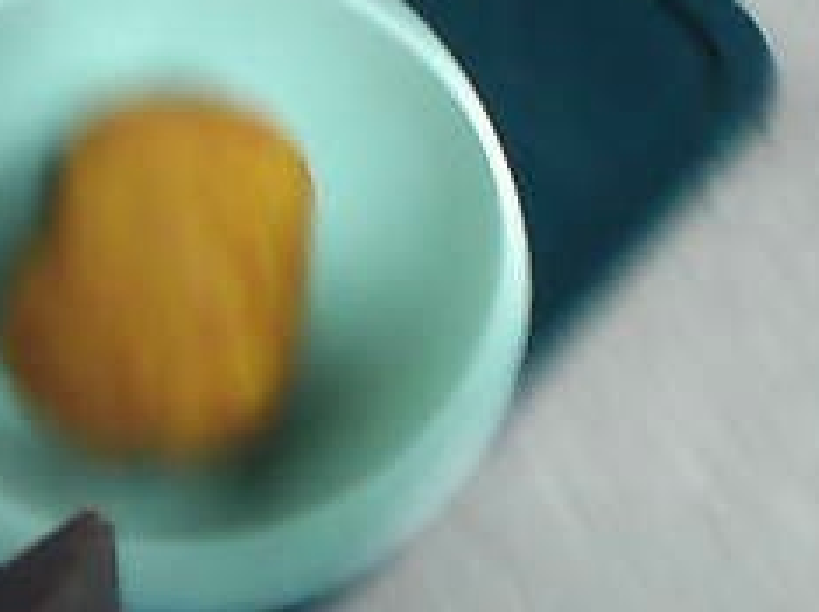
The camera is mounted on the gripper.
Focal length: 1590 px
Question: What's the camera depth reading for the teal bowl at pixel (418, 208)? Answer in a sentence.
Answer: The z-distance from the camera to the teal bowl at pixel (418, 208) is 12.5 inches.

Question: Say the depth of the orange-brown fruit at pixel (169, 278). Answer in a sentence.
Answer: The depth of the orange-brown fruit at pixel (169, 278) is 11.6 inches.

Question: How much jaw opening does the orange-brown fruit at pixel (169, 278) require? Answer in a sentence.
Answer: The true width of the orange-brown fruit at pixel (169, 278) is 2.2 inches.

